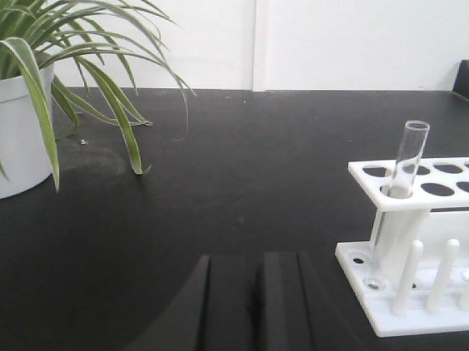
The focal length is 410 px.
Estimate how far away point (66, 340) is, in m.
0.289
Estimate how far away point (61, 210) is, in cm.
42.9
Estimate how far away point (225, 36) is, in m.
0.795
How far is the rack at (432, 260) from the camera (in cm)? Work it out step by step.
Actual span: about 14.0 cm
Edge pixels: (430, 158), (434, 332)
Span in pixels = sqrt((434 - 430)^2 + (332 - 158)^2) = 174 px
Depth = focal length * actual span / span in pixels = 410 * 14.0 / 174 = 33.0 cm
